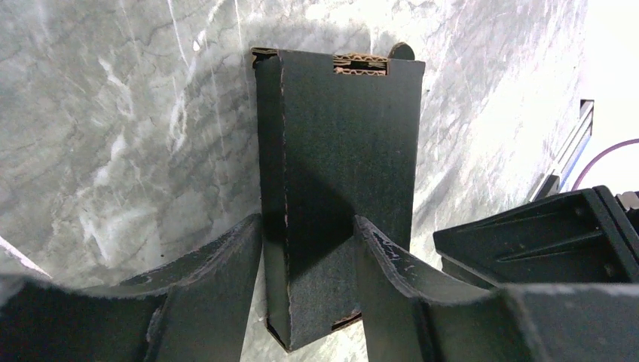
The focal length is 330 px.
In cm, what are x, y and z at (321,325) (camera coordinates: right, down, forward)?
(0.1, 6.8, 15.6)

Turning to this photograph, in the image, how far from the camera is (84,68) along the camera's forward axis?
10.1 cm

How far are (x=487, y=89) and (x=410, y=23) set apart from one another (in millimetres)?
127

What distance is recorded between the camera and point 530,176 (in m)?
0.41

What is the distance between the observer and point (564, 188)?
1.691ft

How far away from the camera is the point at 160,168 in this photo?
12.1 centimetres

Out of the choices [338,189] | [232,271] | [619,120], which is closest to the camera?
[232,271]

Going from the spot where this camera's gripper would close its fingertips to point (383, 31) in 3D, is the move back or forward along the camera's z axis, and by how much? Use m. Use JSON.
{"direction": "forward", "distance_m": 0.035}

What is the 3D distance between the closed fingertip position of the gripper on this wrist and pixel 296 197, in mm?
21

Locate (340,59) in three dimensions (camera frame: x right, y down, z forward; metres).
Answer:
(0.009, -0.049, 0.131)

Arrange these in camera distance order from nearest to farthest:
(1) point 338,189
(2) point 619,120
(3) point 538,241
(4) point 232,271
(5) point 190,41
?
1. (4) point 232,271
2. (5) point 190,41
3. (1) point 338,189
4. (3) point 538,241
5. (2) point 619,120

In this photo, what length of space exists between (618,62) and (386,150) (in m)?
0.56

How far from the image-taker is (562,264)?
0.530ft

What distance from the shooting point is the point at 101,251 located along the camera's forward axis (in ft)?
0.37

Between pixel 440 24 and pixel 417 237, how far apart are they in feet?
0.50

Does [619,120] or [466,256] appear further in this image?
[619,120]

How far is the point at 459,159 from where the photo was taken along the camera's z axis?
27.4 cm

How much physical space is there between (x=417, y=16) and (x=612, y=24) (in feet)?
1.52

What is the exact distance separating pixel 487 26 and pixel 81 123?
28.6 cm

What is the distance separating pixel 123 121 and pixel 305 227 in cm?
7.8

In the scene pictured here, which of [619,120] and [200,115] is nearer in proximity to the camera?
[200,115]

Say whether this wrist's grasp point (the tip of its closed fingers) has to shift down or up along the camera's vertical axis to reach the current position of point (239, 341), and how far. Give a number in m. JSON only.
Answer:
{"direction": "down", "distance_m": 0.035}

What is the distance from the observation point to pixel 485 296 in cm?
3.7

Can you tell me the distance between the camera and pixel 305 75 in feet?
0.40

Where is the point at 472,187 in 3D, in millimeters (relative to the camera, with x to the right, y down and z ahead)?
(143, 4, 301)

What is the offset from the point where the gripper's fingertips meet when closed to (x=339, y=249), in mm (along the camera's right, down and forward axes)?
(16, 13, 3)
